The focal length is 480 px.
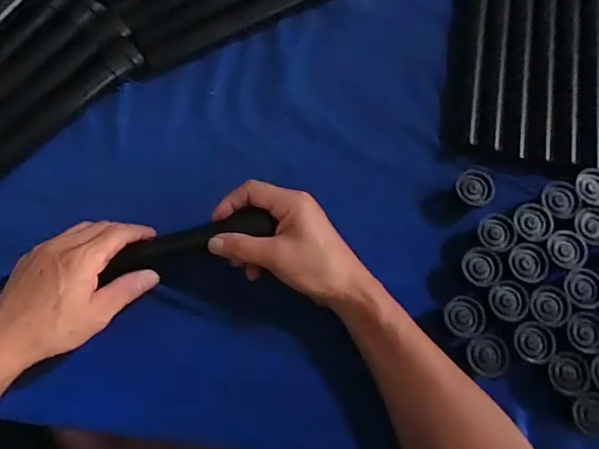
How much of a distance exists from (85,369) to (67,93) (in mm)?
280

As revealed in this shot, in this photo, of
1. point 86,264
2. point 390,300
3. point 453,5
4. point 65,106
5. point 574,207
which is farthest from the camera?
point 453,5

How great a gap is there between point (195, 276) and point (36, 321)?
0.547 feet

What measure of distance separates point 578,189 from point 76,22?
517 mm

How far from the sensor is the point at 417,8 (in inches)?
21.16

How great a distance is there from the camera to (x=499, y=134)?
473mm

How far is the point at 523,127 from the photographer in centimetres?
48.1

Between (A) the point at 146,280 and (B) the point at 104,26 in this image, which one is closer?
(A) the point at 146,280

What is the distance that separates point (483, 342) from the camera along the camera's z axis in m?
0.415

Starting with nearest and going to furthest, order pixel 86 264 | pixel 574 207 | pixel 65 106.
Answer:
pixel 86 264
pixel 574 207
pixel 65 106

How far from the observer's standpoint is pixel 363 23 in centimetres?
53.6

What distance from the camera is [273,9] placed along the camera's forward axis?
517 mm

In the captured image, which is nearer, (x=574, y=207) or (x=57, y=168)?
(x=574, y=207)

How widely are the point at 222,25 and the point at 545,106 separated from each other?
1.122 feet

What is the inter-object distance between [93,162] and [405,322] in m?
0.343

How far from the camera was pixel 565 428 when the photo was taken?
432 millimetres

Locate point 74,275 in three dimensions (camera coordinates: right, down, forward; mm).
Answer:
(-168, 38, 353)

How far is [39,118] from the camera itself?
0.474 m

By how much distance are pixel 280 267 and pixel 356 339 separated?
9.0 centimetres

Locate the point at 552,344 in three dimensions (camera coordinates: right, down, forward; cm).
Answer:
(21.6, 10.2, 41.6)

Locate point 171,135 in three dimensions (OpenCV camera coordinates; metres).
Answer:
(-0.136, -0.094, 0.502)

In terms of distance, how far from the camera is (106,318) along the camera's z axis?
379mm

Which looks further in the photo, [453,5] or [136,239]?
[453,5]
